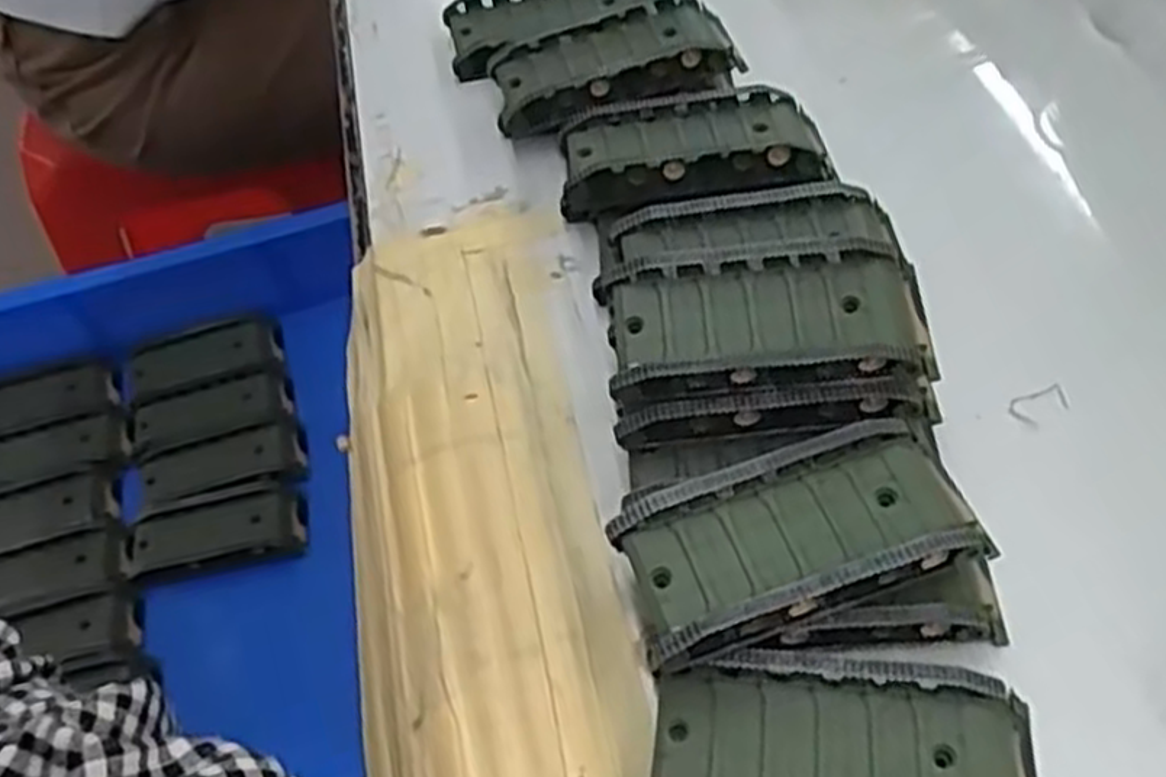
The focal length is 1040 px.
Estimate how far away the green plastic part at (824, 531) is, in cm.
28.6
